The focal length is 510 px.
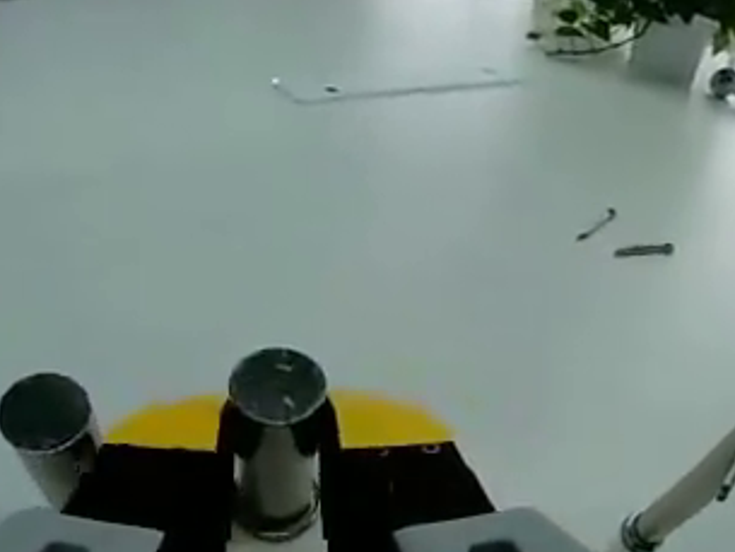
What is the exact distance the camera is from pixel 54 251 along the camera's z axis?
203 mm

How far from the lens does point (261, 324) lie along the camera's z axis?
19.9 centimetres

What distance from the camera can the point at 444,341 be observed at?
0.688 feet

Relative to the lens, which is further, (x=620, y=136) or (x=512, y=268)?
(x=620, y=136)

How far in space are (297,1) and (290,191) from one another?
23.41 inches

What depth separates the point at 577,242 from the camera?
0.933 feet

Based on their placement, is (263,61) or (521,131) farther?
(263,61)

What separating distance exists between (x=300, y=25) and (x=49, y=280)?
1.672ft

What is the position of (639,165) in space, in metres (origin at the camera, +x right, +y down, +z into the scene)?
(0.242, -0.082, 0.396)

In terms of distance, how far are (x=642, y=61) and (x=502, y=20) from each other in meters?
0.280

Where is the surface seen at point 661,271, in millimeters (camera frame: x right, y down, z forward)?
(179, 6, 274)

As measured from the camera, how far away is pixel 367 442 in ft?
0.305

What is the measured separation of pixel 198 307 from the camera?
0.199 meters

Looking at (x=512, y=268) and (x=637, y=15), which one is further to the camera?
(x=637, y=15)

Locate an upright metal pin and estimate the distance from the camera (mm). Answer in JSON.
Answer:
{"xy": [278, 444], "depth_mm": 102}

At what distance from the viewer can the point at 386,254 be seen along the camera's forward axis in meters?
0.248

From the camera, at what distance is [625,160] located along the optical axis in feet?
1.309

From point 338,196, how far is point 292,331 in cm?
10.7
